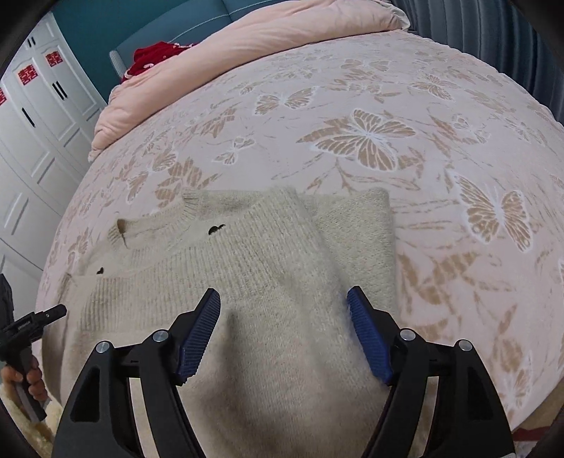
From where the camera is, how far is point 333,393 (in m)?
0.097

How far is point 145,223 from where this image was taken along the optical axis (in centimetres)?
25.7

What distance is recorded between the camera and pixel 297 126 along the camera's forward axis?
0.282 metres

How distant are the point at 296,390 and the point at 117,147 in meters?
0.983

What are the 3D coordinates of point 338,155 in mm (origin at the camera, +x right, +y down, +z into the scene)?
(62, -91, 227)

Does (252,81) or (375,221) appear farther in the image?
(252,81)

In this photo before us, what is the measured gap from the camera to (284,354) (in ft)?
0.391

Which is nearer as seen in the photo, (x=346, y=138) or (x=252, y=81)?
(x=346, y=138)

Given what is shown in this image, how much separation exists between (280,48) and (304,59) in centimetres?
28.1

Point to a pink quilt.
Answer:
(229, 46)

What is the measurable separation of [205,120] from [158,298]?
0.390m

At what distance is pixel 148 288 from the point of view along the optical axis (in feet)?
0.602

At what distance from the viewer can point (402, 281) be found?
0.457 ft

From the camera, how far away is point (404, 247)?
15.2cm

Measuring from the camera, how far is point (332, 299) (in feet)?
0.417

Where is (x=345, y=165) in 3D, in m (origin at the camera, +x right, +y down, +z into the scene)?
(0.065, -0.075, 0.215)

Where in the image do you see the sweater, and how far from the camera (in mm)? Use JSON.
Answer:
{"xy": [246, 268], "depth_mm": 158}

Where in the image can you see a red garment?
[154, 56]

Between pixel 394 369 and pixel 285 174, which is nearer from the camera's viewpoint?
pixel 394 369

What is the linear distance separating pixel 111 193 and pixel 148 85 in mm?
597
